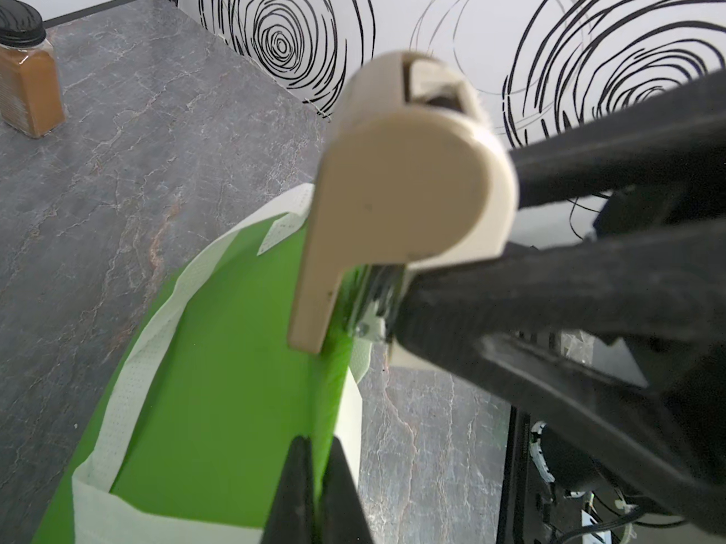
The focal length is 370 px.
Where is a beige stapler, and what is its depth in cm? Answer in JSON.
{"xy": [407, 185], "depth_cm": 5.6}
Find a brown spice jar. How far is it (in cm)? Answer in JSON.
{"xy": [23, 75], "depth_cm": 32.5}
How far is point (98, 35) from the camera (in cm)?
48.5
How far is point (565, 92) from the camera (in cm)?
47.0
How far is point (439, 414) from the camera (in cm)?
39.2
